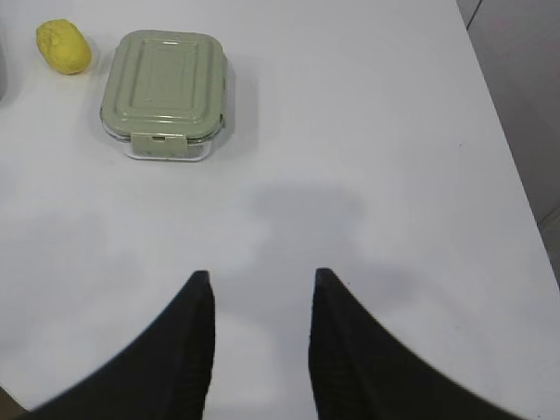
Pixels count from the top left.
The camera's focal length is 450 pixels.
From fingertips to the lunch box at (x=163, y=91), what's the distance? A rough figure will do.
0.32 m.

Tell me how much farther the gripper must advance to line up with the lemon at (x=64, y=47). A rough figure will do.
0.39 m.

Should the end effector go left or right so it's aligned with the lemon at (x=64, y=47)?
Left.

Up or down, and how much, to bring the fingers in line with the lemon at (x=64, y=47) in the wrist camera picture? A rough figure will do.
0.03 m up.

